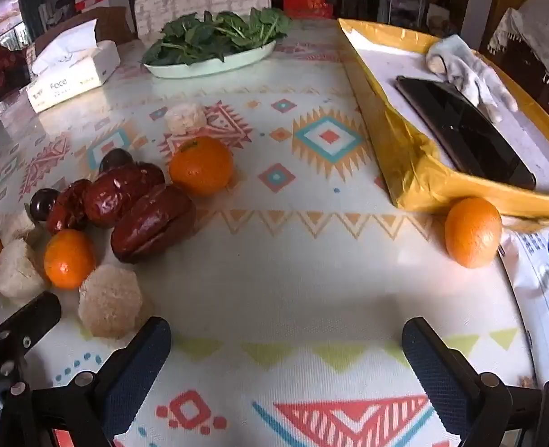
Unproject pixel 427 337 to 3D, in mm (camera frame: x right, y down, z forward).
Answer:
(54, 40, 82)

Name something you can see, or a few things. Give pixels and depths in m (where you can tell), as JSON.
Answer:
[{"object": "lone orange", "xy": [473, 231], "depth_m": 0.106}, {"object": "yellow tray", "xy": [408, 171], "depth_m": 0.126}, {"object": "cloth", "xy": [466, 67], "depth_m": 0.225}, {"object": "pale chunk", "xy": [111, 300], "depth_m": 0.095}, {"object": "black phone", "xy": [466, 131], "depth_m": 0.177}, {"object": "tissue box", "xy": [71, 72]}]

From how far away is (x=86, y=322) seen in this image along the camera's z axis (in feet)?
0.291

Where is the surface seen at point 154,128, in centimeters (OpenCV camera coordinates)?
(-10.2, -8.1, 21.0)

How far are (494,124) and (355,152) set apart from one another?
0.614ft

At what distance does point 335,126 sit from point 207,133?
0.097 m

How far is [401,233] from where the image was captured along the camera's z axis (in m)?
0.138

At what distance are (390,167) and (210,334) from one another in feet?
0.427

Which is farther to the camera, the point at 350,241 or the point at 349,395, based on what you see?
the point at 350,241

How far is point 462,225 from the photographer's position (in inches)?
4.35

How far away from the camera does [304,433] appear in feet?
0.275

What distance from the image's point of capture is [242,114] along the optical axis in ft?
0.695

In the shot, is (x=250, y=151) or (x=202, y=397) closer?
(x=202, y=397)

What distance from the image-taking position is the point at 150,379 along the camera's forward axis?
8.3 centimetres

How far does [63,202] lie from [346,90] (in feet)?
0.815

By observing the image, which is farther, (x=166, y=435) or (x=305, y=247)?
(x=305, y=247)

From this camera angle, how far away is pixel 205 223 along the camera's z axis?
0.147m

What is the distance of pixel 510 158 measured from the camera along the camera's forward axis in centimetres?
15.6
